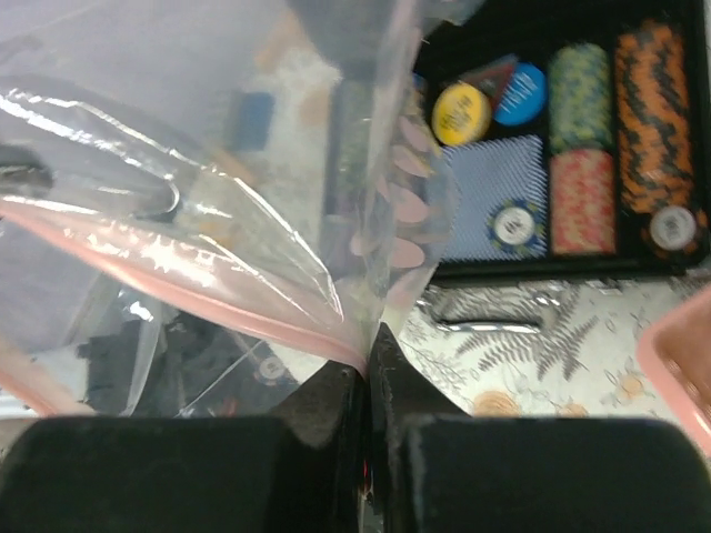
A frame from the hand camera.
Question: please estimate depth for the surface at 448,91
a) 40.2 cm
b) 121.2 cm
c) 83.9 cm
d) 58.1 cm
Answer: a

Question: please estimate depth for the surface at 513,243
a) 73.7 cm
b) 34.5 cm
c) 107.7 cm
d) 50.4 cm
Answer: b

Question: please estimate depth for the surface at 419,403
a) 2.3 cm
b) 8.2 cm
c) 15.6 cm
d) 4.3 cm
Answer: b

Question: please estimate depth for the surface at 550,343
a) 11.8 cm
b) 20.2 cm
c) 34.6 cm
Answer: c

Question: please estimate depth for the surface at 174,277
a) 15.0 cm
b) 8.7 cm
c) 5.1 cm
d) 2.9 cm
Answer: b

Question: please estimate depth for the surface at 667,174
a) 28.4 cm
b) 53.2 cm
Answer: a

